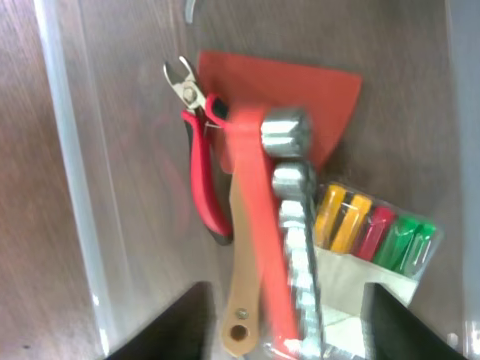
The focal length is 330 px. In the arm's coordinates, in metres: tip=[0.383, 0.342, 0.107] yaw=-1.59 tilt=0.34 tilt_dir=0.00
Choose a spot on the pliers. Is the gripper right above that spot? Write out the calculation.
Pliers: pixel (205, 110)
Where the gripper would land: (285, 236)
Gap right in the picture ≈ -0.046 m
Gap up in the picture ≈ 0.065 m
Picture right, in the arm's axes = (cos(yaw), sin(yaw)) = (cos(-1.59), sin(-1.59)) = (-0.019, -1.000)
Picture up, in the arm's axes = (-sin(yaw), cos(yaw)) = (1.000, -0.019)
Move = gap right · picture right + gap up · picture up = -0.046 · (-0.019, -1.000) + 0.065 · (1.000, -0.019) = (0.066, 0.045) m
Target = tip + move = (0.383, 0.342) + (0.066, 0.045) = (0.449, 0.387) m
Length of the move = √(0.066² + 0.045²) = 0.080 m
Lined up (within 0.02 m)? 0.080 ≥ 0.02, so no
